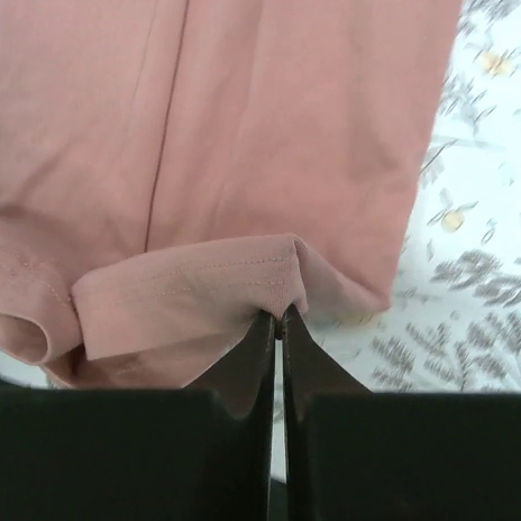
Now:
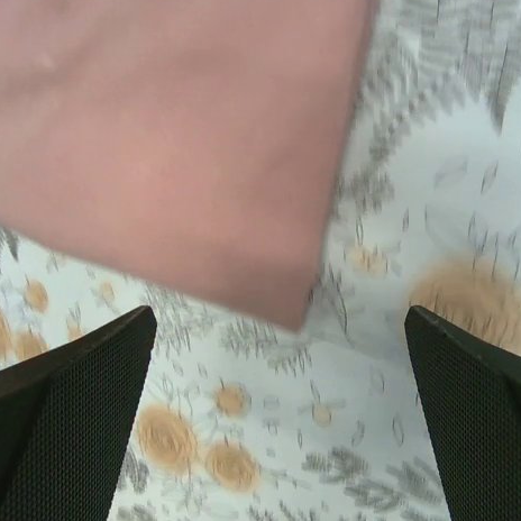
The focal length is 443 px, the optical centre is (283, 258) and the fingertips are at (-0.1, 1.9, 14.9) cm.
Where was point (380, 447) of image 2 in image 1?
[510, 240]
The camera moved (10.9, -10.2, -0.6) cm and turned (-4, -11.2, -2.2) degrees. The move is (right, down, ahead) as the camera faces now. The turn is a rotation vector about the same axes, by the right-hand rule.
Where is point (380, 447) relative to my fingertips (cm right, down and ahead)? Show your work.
In image 1: (510, 240)
Lens distortion: small
With the camera's turn undone = (510, 240) rotated by (4, 11.2, 2.2) degrees = (636, 216)
Parallax in x = 636 - 380 = 256 px
Pixels from centre = 636 - 283 = 353 px
Depth = (focal length * move right - pixels from centre * move ahead) / parallax = (443 * 10.9 - 353 * (-0.6)) / 256 = (4828.7 - (-211.8)) / 256 = 5040.5 / 256 = 19.7 cm
Right of the camera = (x - centre x) * depth / focal length = (380 - 283) * 19.7 / 443 = 4.3 cm
Down from the camera = (y - centre y) * depth / focal length = (447 - 258) * 19.7 / 443 = 8.4 cm
Offset = (right, down, depth) - fingertips = (4.3, 8.4, 19.7) - (-0.1, 1.9, 14.9) = (4.4, 6.5, 4.8) cm
Between the fingers? no
